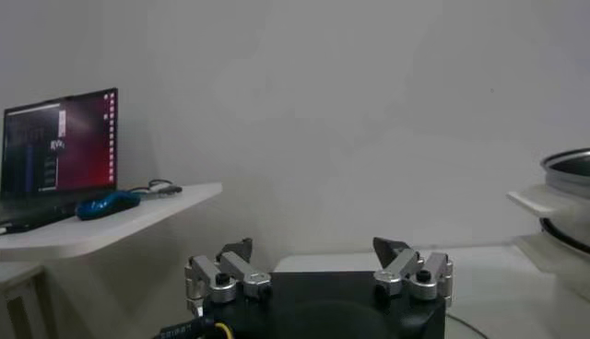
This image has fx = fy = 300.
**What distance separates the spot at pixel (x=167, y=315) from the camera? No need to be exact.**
34 in

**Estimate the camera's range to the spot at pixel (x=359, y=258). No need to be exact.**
26 in

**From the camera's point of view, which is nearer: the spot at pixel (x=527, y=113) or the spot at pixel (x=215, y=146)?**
the spot at pixel (x=527, y=113)

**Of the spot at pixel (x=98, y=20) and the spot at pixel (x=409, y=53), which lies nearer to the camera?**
the spot at pixel (x=409, y=53)

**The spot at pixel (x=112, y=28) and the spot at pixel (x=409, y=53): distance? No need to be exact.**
30 in

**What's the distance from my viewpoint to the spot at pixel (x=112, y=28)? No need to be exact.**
31 in

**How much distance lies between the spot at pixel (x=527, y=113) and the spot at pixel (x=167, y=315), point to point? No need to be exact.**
40 in

